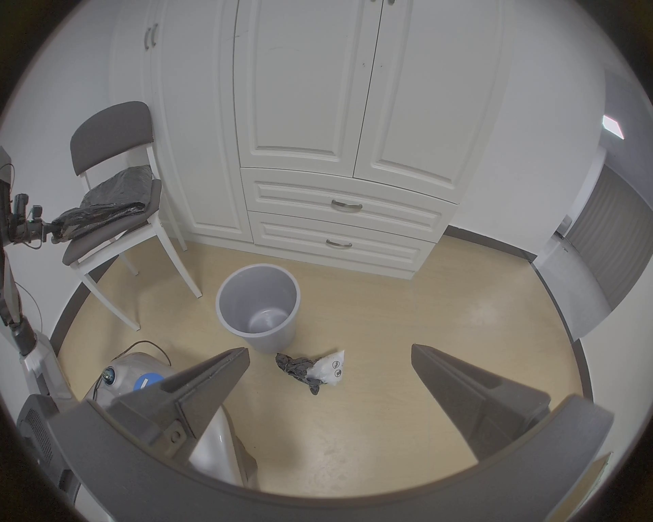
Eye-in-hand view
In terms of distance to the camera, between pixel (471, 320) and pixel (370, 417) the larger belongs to pixel (471, 320).
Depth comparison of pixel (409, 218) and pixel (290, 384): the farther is pixel (409, 218).
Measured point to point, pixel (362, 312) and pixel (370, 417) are 39 cm apart.
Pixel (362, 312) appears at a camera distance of 71 cm.
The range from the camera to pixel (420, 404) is 46 cm.
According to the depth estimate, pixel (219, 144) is 49 cm from the camera.
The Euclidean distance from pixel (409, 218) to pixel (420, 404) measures 67 cm.
